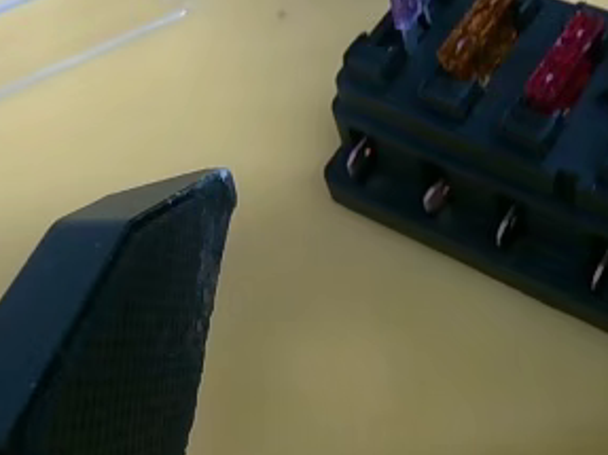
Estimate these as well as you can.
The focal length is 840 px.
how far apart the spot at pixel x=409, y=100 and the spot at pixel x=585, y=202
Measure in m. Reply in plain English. The real-world distance between the spot at pixel x=409, y=100 and the spot at pixel x=585, y=202 is approximately 0.036 meters.
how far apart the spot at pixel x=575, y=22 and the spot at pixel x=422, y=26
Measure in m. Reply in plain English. The real-world distance between the spot at pixel x=575, y=22 and the spot at pixel x=422, y=26 is approximately 0.028 meters.
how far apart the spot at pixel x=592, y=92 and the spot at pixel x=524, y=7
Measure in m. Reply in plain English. The real-world distance between the spot at pixel x=592, y=92 and the spot at pixel x=524, y=7 is approximately 0.021 meters.
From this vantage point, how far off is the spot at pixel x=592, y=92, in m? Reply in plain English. Relative to the camera, the spot at pixel x=592, y=92 sits at a depth of 0.138 meters.
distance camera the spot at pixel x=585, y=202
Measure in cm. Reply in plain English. The spot at pixel x=585, y=202 lies at roughly 13.1 centimeters from the camera.
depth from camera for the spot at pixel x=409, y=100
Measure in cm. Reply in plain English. The range from the camera to the spot at pixel x=409, y=100 is 14.5 centimeters.
